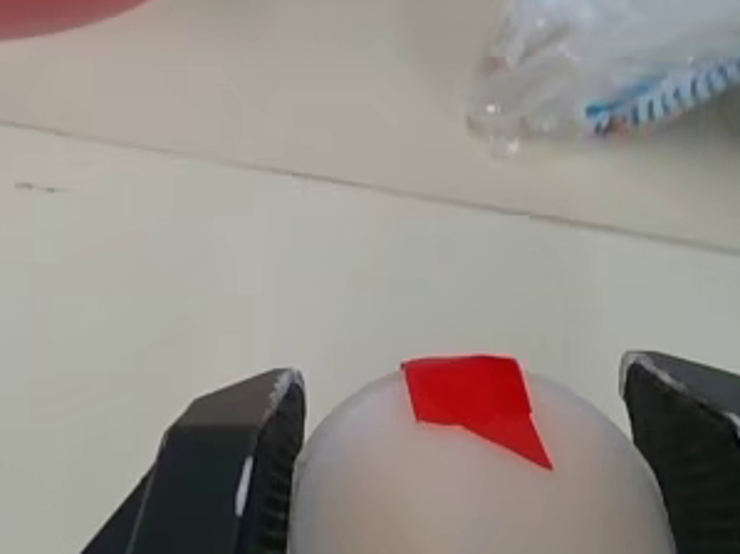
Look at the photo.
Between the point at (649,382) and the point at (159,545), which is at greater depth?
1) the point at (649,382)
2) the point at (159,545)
1
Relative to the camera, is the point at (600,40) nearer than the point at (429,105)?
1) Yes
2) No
1
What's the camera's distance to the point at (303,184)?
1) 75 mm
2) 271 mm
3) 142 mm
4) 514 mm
2
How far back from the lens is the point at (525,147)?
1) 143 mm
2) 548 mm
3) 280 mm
3
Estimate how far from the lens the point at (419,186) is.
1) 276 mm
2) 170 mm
1
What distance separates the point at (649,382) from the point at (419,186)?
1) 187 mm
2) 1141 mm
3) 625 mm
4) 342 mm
1
